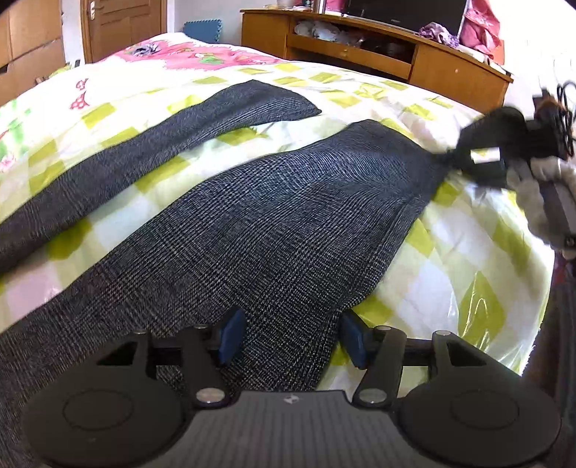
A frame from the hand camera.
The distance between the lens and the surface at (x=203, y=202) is 20.2 centimeters.
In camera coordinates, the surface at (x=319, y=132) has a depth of 33.1 centimeters.
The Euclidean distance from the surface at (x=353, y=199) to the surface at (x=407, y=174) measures 9.2 centimeters.
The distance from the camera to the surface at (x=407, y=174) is 26.4 centimeters.
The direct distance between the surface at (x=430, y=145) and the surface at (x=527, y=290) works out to 25.5 centimeters.
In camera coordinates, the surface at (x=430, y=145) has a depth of 35.8 centimeters.
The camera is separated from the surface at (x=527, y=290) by 18.1 centimeters.
